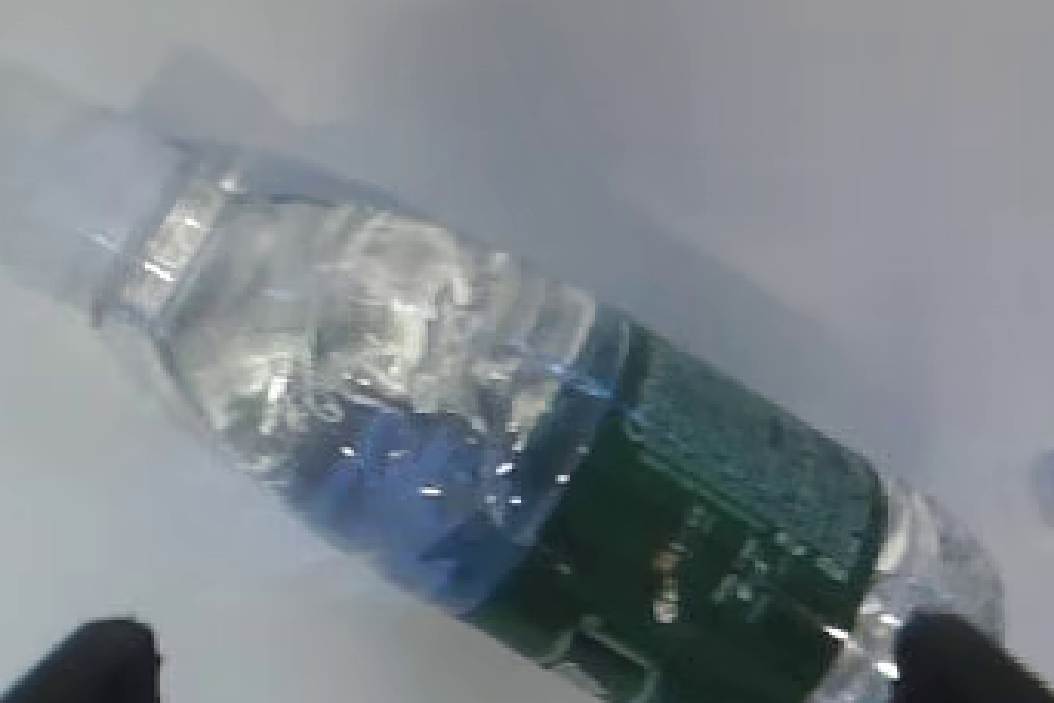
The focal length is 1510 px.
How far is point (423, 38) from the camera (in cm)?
29.4
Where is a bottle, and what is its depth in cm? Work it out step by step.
Pixel: (473, 423)
Edge pixels: (410, 591), (579, 290)
Apparent size = √((579 − 410)² + (591 − 290)²) = 345 px
Real size ≈ 5.7 cm
Distance from the camera = focal length × real size ÷ apparent size = 1510 × 5.7 ÷ 345 = 24.9 cm
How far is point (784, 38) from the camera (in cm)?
30.9
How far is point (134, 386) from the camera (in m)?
0.282
